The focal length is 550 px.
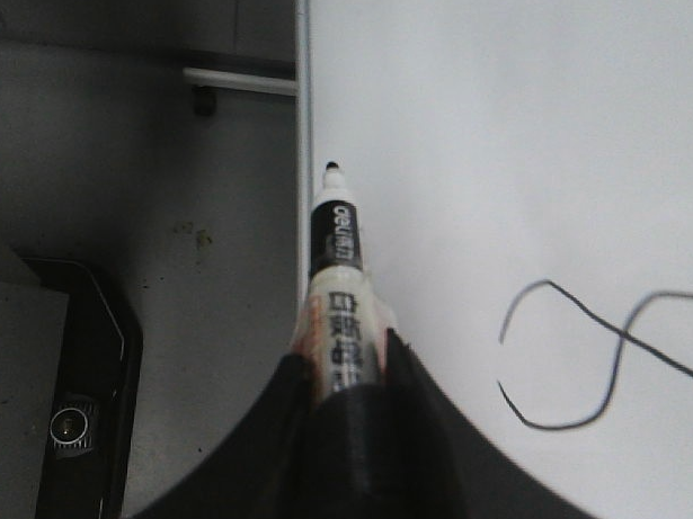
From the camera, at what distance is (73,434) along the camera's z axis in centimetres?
81.6

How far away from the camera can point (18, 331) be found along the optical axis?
70.6cm

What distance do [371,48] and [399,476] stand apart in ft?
1.325

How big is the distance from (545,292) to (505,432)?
3.01 inches

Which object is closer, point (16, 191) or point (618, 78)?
point (618, 78)

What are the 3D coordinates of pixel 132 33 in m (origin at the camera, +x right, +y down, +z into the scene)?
(-0.415, -0.440, 1.070)

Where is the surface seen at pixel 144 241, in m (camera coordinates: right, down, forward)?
(-0.393, -0.035, 1.081)

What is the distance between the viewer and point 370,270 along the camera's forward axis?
389 mm

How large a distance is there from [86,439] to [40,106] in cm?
66.6

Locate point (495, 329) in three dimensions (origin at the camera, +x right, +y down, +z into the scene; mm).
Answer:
(82, 39, 310)

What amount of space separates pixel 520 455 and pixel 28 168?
1.074 m

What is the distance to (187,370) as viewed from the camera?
3.401ft

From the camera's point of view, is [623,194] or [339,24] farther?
[339,24]

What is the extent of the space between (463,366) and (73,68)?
112.3cm

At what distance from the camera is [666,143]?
262mm

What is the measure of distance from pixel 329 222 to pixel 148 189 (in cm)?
104.5

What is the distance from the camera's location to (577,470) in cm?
26.7

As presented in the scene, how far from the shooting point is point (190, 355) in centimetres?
104.5

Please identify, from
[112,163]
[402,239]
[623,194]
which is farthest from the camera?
[112,163]

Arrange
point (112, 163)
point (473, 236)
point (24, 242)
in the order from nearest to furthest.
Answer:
point (473, 236) < point (24, 242) < point (112, 163)

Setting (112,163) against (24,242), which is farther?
(112,163)

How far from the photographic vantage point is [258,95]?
1224 millimetres

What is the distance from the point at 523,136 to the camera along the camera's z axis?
12.49 inches
